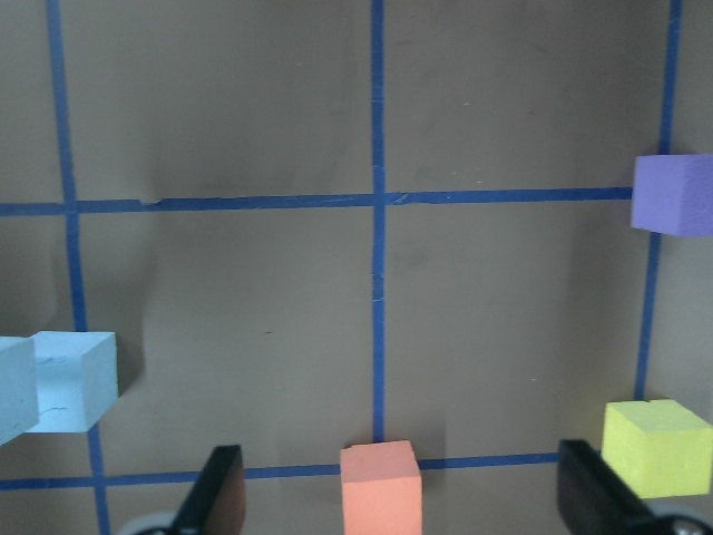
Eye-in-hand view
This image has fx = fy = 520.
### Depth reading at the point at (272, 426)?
454 millimeters

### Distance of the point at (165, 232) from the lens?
418 millimeters

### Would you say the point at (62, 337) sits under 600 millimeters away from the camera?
yes

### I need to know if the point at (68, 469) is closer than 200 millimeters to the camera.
no

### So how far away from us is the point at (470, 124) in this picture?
416 millimeters

